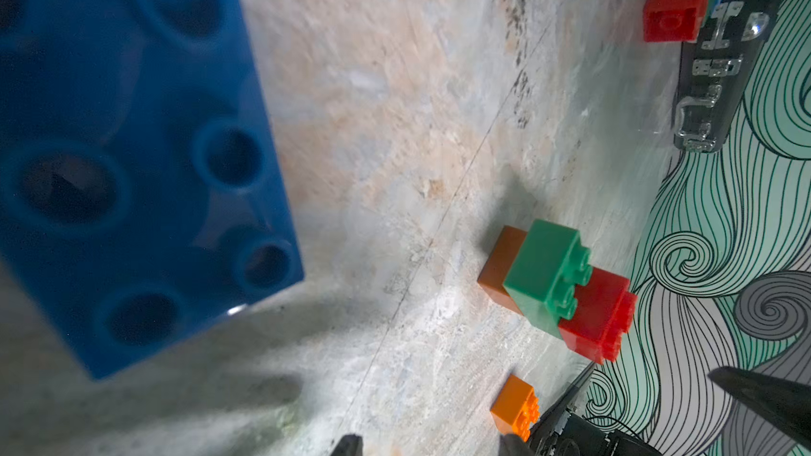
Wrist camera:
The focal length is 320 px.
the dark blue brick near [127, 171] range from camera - 37mm
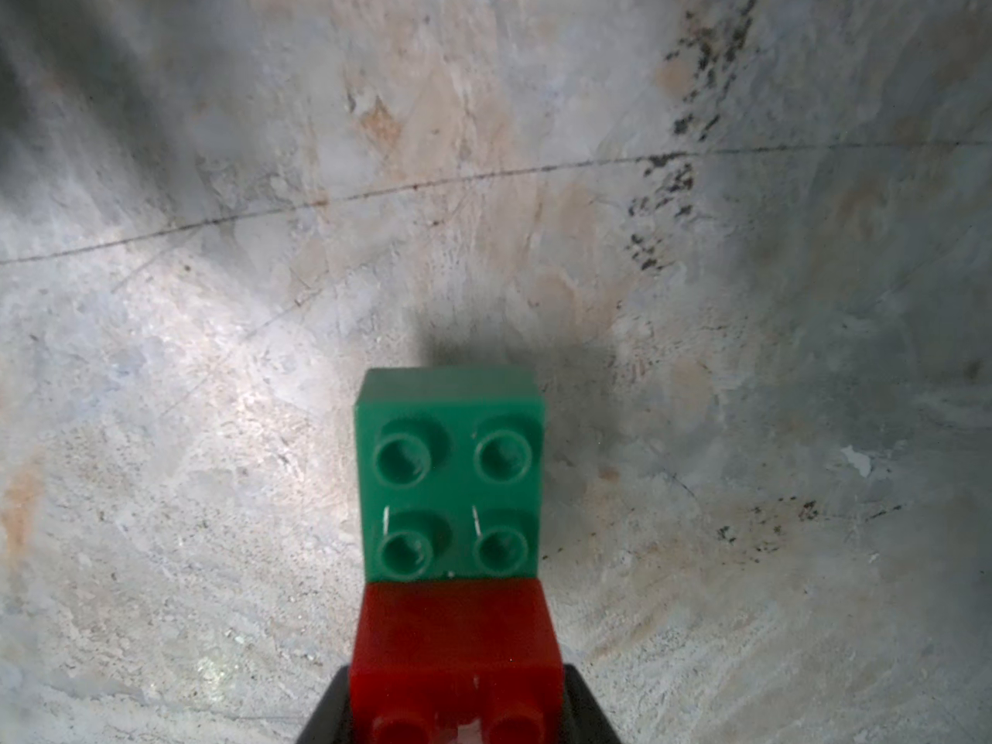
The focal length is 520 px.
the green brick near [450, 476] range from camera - 87mm
